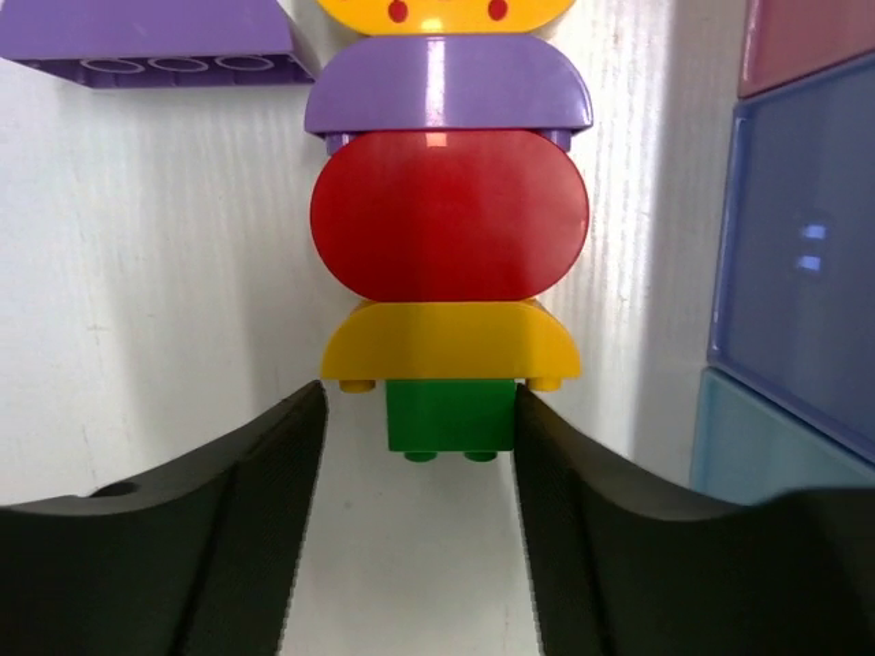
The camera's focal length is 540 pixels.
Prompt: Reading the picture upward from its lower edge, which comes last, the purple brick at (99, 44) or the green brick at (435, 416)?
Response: the purple brick

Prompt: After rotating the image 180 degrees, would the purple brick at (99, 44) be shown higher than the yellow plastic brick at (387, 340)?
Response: no

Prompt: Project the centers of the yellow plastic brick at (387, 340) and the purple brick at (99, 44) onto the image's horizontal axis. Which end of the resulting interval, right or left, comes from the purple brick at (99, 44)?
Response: left

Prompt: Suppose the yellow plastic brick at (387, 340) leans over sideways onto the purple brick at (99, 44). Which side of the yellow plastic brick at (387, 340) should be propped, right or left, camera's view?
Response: left

